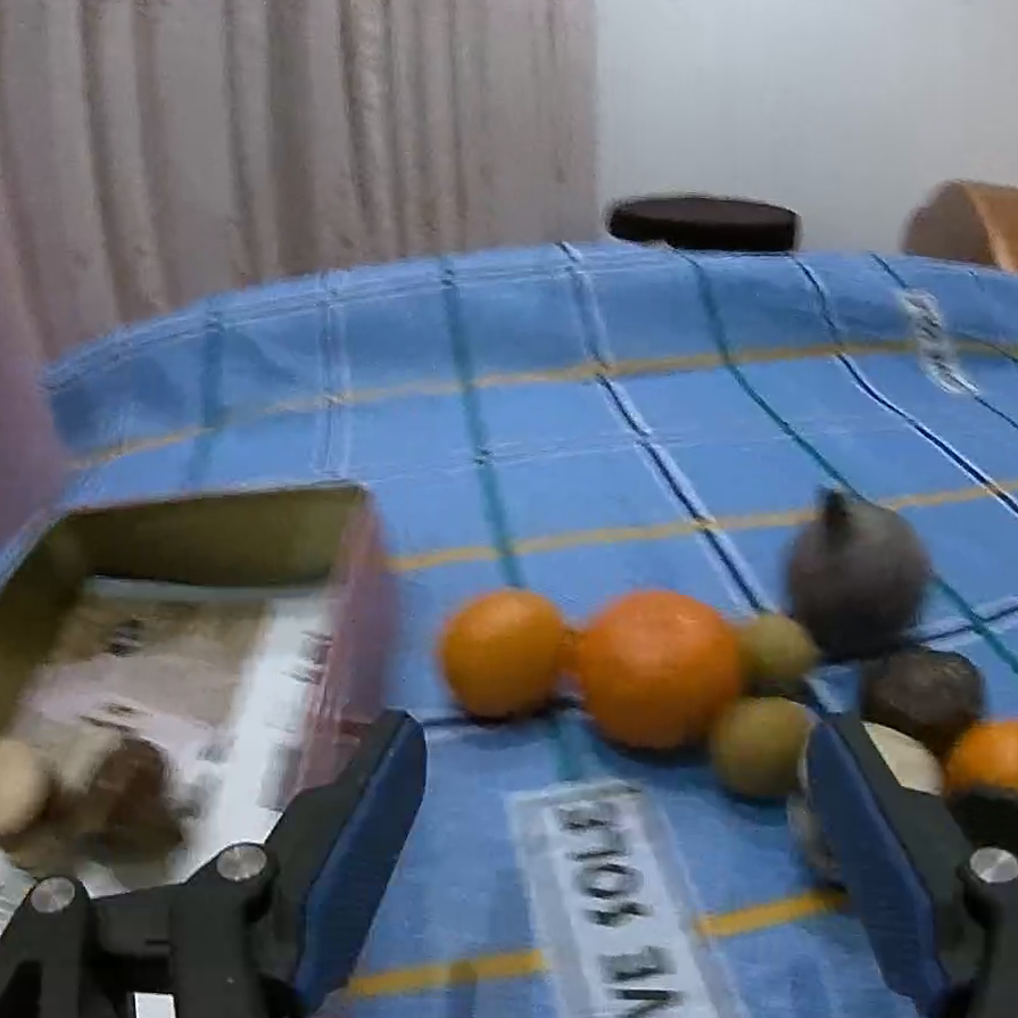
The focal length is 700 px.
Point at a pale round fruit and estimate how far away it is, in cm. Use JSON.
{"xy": [760, 735], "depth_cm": 17.0}
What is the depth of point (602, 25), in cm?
205.8
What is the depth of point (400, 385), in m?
0.39
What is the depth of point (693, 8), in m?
1.97
